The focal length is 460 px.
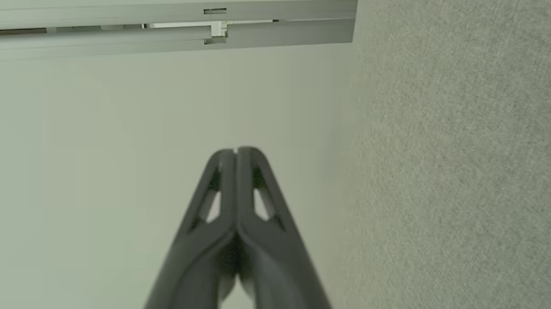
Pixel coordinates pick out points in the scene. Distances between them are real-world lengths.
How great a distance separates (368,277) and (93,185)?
610 mm

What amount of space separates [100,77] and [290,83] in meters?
0.318

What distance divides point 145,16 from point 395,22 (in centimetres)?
47.8

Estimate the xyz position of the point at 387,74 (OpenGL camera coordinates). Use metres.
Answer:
(0.078, 0.057, -0.332)

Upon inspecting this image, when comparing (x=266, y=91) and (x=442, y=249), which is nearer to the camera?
(x=442, y=249)

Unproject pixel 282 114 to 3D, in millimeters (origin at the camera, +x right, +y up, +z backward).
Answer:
(12, 72, -826)

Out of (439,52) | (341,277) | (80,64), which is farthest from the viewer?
(80,64)

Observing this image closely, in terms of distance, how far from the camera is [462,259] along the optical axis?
0.821 ft

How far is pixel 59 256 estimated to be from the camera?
92.5 centimetres

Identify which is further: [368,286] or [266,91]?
[266,91]

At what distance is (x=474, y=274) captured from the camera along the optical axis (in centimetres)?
24.2

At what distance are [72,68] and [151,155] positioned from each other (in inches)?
8.33

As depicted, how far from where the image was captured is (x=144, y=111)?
77.4cm

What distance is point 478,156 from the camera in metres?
0.231

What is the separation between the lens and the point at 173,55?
724 millimetres

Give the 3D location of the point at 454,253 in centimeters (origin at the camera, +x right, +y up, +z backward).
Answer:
(9.3, -5.2, -25.9)

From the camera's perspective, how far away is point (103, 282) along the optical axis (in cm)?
99.2

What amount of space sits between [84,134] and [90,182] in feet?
0.347

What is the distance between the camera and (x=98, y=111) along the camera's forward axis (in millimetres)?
756

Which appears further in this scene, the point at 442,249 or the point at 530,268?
the point at 442,249

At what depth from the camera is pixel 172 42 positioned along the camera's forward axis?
714 millimetres

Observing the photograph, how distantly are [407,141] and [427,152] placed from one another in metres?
0.026

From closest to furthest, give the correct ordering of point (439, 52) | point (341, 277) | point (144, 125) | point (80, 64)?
point (439, 52), point (341, 277), point (80, 64), point (144, 125)
